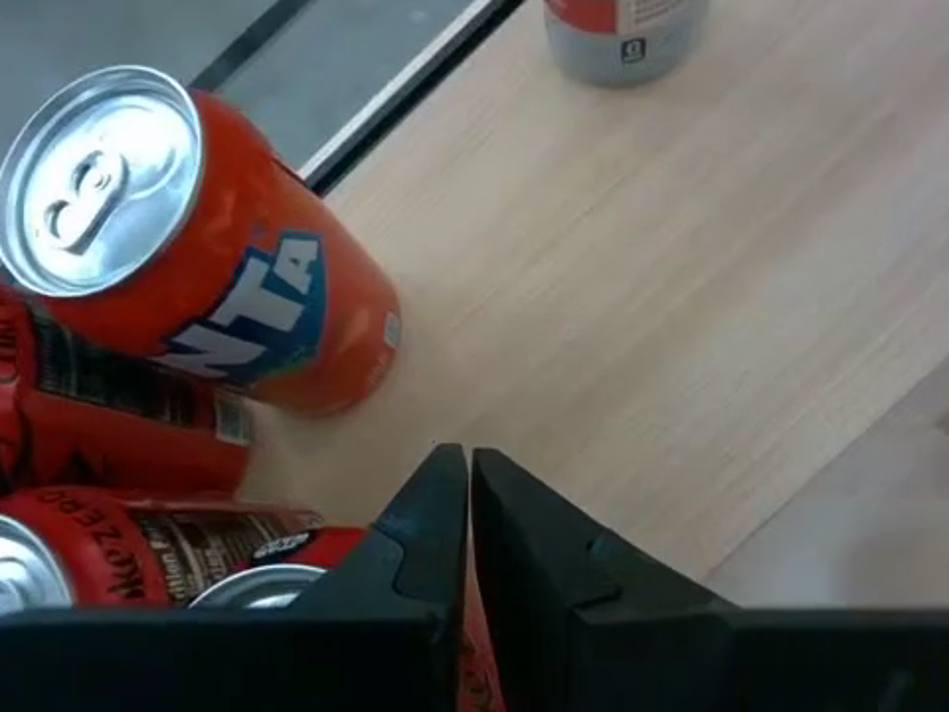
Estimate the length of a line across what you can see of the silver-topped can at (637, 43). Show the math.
Actual size ~ 4.9 cm
Edges: (550, 43), (694, 43)
Size in pixels = 694 - 550 = 144 px
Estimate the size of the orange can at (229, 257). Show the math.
Actual size ~ 12.4 cm
Edges: (13, 149), (398, 341)
Size in pixels = sqrt((398 - 13)**2 + (341 - 149)**2) = 430 px
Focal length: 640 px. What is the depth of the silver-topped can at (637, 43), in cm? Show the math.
Depth = focal length * actual size / size in pixels = 640 * 4.9 / 144 = 21.8 cm
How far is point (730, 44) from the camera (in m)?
0.227
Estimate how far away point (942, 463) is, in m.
0.218
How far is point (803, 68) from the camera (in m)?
0.218
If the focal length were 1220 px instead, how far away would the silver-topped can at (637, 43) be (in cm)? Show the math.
Depth = focal length * actual size / size in pixels = 1220 * 4.9 / 144 = 41.5 cm
